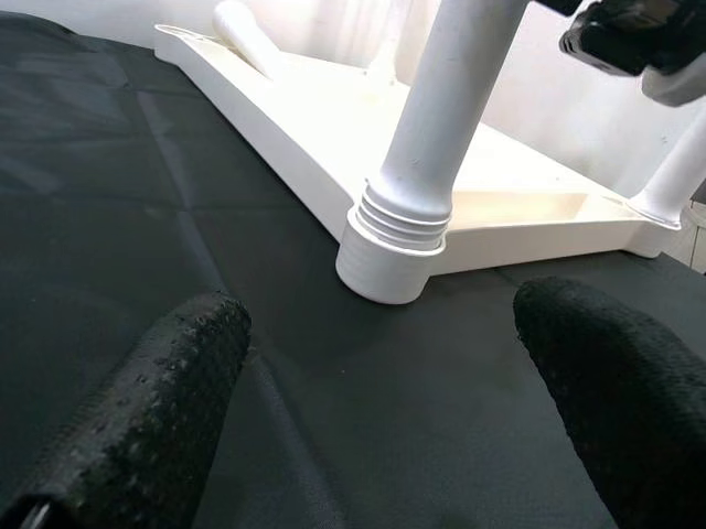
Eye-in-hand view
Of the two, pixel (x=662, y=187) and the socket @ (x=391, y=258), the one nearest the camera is the socket @ (x=391, y=258).
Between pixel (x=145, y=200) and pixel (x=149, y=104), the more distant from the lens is pixel (x=149, y=104).
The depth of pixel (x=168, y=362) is 67mm.
